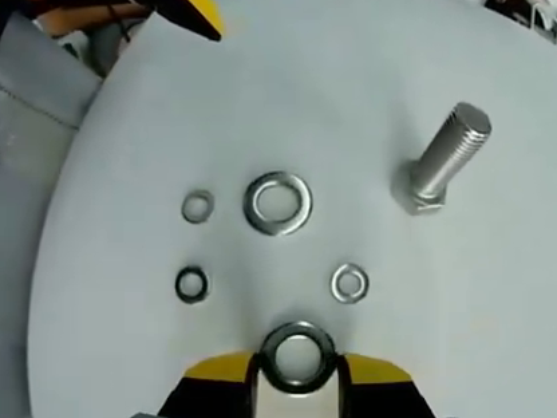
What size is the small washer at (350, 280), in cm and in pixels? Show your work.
Real size ≈ 1.9 cm
Edges: (350, 263), (350, 303)
Apparent size = 303 − 263 = 40 px
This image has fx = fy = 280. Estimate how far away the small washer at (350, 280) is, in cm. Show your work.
Depth = focal length × real size / apparent size = 280 × 1.9 / 40 = 13.3 cm
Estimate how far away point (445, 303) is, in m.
0.12
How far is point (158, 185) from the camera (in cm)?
15.2
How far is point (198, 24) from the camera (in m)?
0.11
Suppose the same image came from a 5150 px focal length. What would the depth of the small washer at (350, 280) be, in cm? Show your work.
Depth = focal length × real size / apparent size = 5150 × 1.9 / 40 = 244.6 cm
